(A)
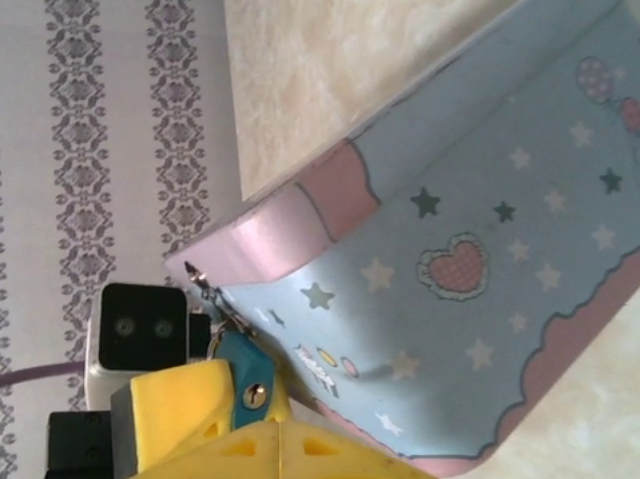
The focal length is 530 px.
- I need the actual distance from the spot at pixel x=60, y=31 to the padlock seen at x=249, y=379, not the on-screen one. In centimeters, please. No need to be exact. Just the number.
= 71
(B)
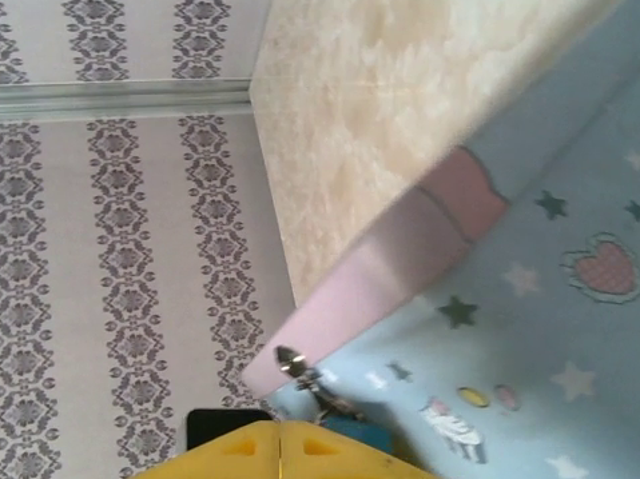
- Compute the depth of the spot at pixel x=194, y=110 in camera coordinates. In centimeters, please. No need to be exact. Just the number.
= 80
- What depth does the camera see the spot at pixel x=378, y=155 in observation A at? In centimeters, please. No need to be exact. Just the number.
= 11
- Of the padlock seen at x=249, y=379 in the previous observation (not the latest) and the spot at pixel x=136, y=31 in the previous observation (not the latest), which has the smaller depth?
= padlock seen at x=249, y=379 in the previous observation (not the latest)
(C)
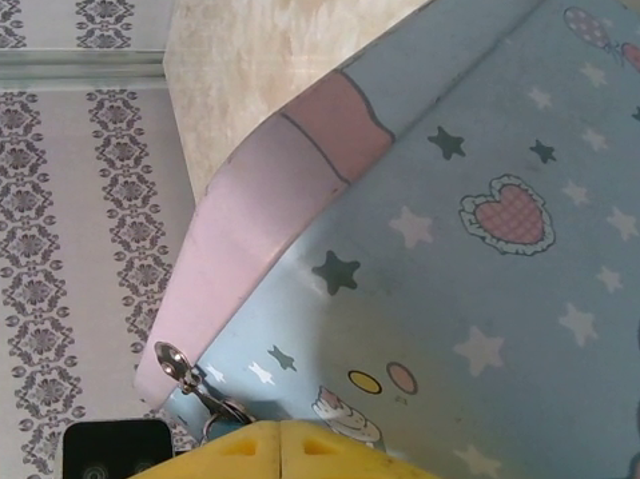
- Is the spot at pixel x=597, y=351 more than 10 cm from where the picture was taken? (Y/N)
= N
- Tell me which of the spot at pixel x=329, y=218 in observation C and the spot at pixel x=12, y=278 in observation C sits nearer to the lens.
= spot at pixel x=329, y=218 in observation C
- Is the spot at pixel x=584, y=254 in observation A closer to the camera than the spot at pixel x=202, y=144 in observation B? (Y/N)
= Y
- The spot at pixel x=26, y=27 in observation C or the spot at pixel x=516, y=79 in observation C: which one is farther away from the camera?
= spot at pixel x=26, y=27 in observation C
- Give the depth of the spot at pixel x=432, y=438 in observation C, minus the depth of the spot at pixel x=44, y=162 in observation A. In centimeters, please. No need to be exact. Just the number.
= -58
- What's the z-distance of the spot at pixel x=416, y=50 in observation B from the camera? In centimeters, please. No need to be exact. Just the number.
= 35
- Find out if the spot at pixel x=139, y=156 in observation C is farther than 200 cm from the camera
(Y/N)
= N
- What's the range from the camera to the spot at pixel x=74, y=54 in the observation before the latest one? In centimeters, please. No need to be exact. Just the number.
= 67
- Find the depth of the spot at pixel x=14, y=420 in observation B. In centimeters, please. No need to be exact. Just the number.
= 58
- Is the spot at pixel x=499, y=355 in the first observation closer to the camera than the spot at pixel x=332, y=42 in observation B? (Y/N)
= Y
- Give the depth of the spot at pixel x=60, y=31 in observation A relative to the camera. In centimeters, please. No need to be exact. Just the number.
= 69
